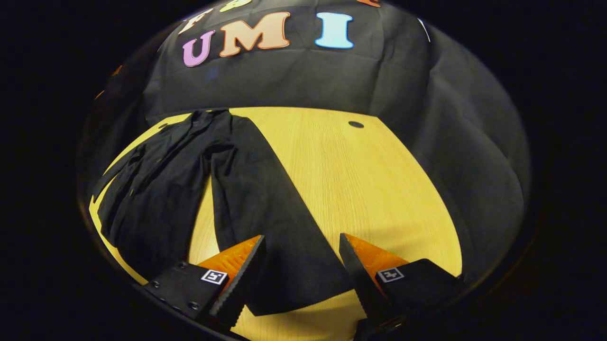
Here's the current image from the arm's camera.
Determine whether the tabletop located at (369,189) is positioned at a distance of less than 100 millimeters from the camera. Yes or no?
no
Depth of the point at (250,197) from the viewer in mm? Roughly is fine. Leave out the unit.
238
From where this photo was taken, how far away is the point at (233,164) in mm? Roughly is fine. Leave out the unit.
290
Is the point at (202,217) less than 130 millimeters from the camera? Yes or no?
no
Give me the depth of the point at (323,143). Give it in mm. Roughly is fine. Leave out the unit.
377
